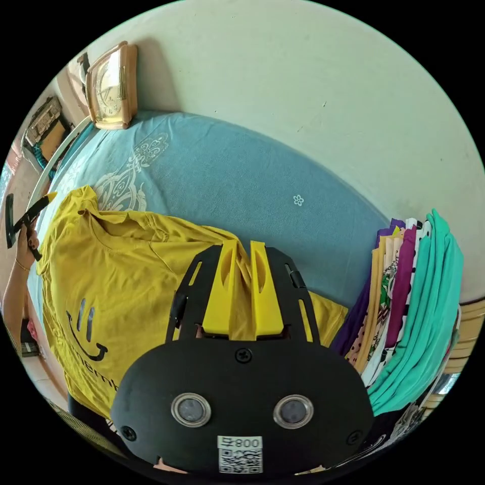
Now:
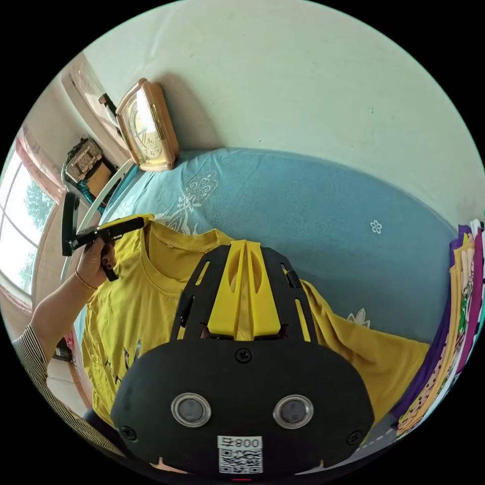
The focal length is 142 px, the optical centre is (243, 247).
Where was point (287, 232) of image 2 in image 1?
[219, 194]
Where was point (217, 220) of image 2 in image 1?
[161, 180]
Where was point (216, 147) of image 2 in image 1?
[173, 110]
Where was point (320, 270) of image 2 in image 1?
[241, 227]
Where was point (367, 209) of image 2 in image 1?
[294, 185]
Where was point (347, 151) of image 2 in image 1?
[292, 134]
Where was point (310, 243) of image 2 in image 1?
[236, 205]
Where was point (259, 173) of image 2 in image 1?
[206, 141]
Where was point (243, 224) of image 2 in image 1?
[183, 185]
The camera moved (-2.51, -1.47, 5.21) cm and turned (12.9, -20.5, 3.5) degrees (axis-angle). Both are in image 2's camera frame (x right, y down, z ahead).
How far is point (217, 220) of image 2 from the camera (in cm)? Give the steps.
Same point in image 1: (161, 180)
Lens distortion: too large to triangulate
Depth ≈ 27.0 cm
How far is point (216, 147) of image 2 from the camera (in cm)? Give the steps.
Same point in image 1: (173, 110)
Lens distortion: too large to triangulate
Depth ≈ 41.3 cm
